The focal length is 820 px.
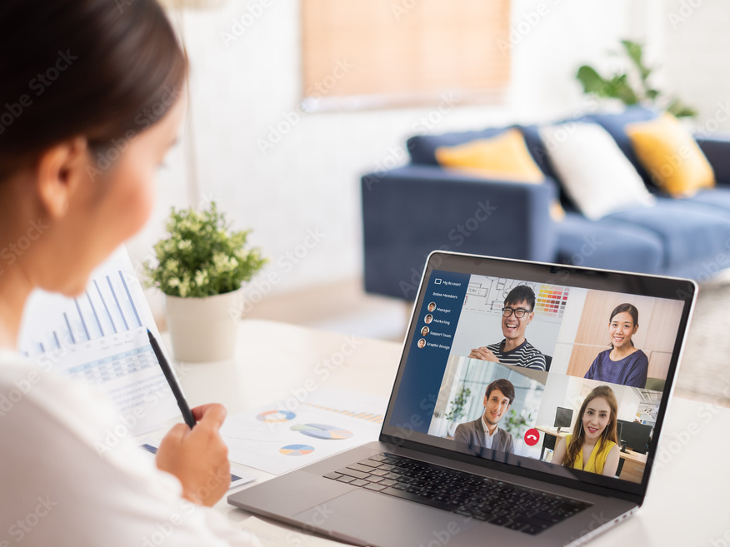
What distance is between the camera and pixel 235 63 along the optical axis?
402cm

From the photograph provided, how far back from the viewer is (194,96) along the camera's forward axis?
390cm

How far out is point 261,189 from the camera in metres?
4.20

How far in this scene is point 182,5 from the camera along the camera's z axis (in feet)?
10.9

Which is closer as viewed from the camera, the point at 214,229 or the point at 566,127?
the point at 214,229

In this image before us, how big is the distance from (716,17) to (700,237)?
3.05m

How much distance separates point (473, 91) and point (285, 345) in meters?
4.04

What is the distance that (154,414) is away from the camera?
1066 mm

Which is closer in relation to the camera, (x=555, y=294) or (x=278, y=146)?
(x=555, y=294)

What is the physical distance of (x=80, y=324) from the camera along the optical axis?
3.16ft

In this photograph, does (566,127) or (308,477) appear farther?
(566,127)

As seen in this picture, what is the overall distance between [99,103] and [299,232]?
395cm

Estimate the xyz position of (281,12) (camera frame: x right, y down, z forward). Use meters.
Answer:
(-0.42, -1.33, 4.17)

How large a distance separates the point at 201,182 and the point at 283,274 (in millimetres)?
691

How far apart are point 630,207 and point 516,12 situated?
1.99 m

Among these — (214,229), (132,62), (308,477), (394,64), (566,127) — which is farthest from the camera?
(394,64)

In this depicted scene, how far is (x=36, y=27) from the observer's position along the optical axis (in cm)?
46

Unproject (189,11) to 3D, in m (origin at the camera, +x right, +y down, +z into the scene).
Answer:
(-0.74, -1.11, 3.46)

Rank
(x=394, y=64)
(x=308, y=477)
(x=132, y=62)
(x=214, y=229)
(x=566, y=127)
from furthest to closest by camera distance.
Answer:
(x=394, y=64) > (x=566, y=127) > (x=214, y=229) > (x=308, y=477) > (x=132, y=62)

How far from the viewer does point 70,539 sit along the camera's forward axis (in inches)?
19.4

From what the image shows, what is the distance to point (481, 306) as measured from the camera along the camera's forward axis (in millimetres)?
947

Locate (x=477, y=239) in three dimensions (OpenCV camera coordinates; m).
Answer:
(0.44, -0.13, 3.20)

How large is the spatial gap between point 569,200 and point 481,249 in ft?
3.25
